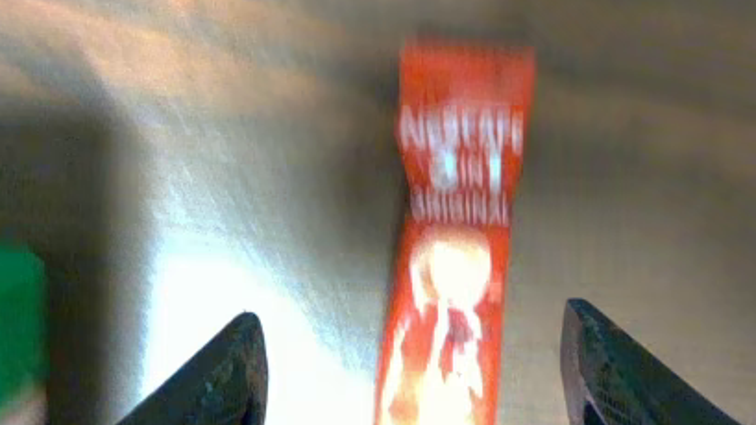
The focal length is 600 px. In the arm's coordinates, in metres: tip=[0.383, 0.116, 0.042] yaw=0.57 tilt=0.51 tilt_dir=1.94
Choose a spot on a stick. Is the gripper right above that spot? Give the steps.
Stick: at (451, 254)
Spot straight below the gripper: (374, 296)
Gap right in the picture: about 0.017 m
Gap up in the picture: about 0.012 m
Picture right, in the arm's axes = (cos(yaw), sin(yaw)) = (cos(0.57), sin(0.57)) = (0.842, 0.540)
Picture up, in the arm's axes = (-sin(yaw), cos(yaw)) = (-0.540, 0.842)
Move = gap right * picture right + gap up * picture up = 0.017 * (0.842, 0.540) + 0.012 * (-0.540, 0.842) = (0.008, 0.019) m
Goal = tip + move = (0.383, 0.116) + (0.008, 0.019) = (0.391, 0.135) m
Distance to move = sqrt(0.008^2 + 0.019^2) = 0.021 m
Lined up (within 0.02 m)? 0.021 >= 0.02, so no
